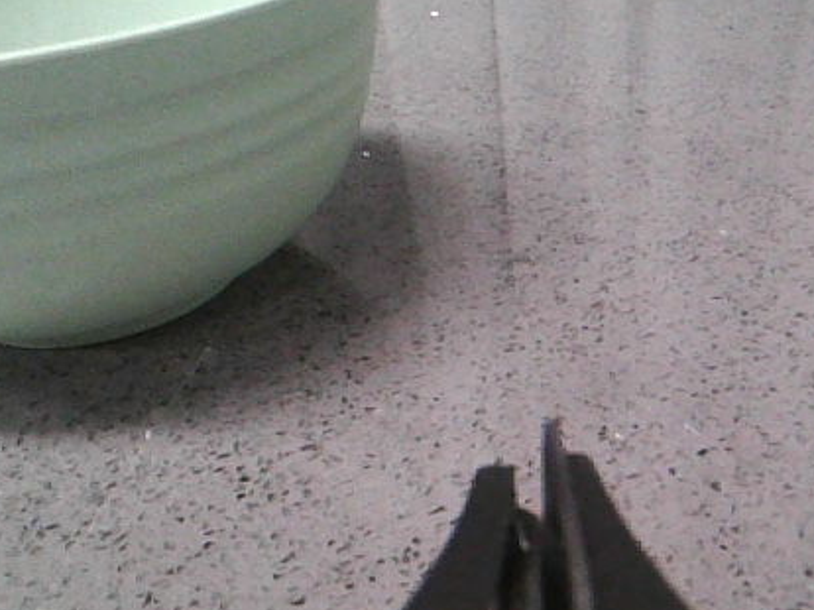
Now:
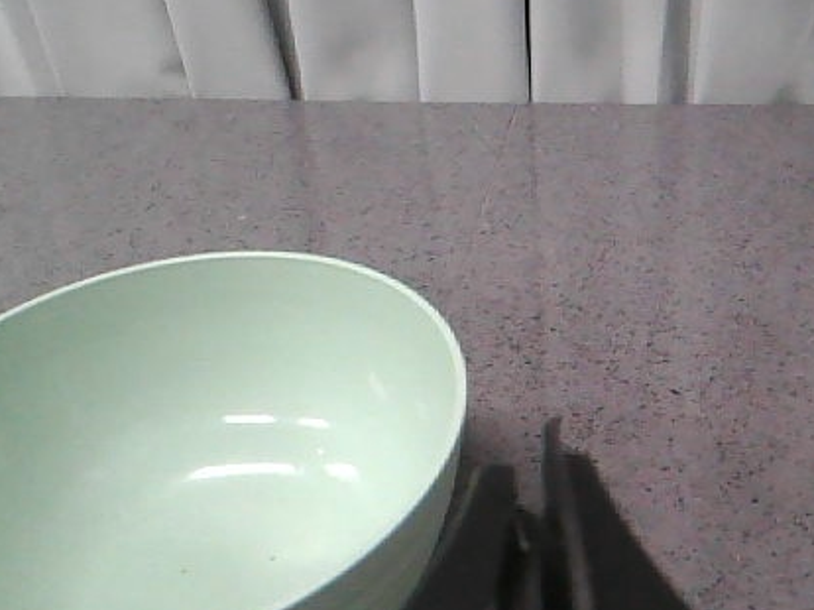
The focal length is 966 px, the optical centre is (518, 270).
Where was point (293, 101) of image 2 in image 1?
out of view
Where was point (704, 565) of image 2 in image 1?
[670, 231]
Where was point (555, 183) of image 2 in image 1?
out of view
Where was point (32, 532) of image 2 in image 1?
out of view
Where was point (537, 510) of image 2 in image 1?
on the gripper
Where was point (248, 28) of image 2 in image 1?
out of view
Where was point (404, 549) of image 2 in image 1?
[294, 59]
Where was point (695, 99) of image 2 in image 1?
out of view
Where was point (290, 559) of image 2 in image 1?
hidden
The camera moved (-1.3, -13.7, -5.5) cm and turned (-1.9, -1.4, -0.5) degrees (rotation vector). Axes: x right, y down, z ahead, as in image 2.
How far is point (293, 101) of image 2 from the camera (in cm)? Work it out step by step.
Match in image 1: out of view, so can't triangulate
Depth ≈ 80.4 cm
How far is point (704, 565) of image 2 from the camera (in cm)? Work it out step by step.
Match in image 1: (670, 231)
Lens distortion: small
With the camera's turn undone = (670, 231) rotated by (1.9, 1.4, 0.5) degrees = (695, 200)
Disparity in y = 200 − 565 = -365 px
Pixels from centre = 200 − 270 = -70 px
Depth = (focal length × move down − pixels from centre × move ahead) / disparity = (966 × (-13.7) − (-70) × (-5.5)) / (-365) = (-13234.2 − 385) / (-365) = -13619.2 / (-365) = 37.3 cm
